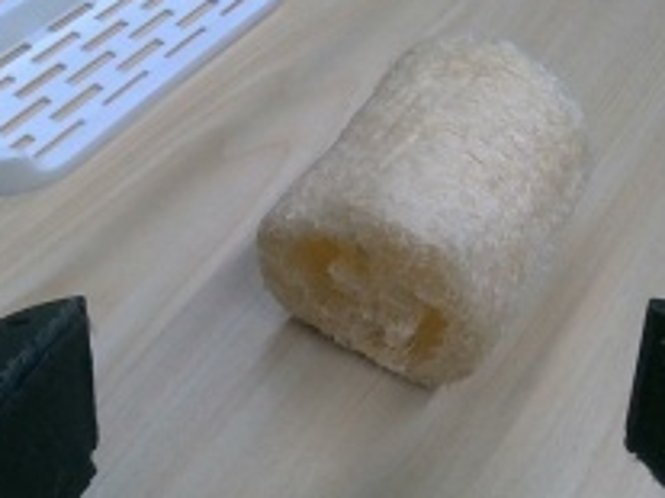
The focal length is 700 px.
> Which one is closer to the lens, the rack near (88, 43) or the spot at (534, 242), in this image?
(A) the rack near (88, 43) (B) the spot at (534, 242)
B
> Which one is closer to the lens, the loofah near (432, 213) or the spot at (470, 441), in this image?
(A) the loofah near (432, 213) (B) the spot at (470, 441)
A
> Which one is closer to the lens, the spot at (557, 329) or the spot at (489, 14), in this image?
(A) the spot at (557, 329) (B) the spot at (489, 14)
A
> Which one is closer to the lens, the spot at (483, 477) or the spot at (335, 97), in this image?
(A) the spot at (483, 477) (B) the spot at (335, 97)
A
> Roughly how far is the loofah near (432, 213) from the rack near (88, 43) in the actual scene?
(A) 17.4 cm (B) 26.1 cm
A
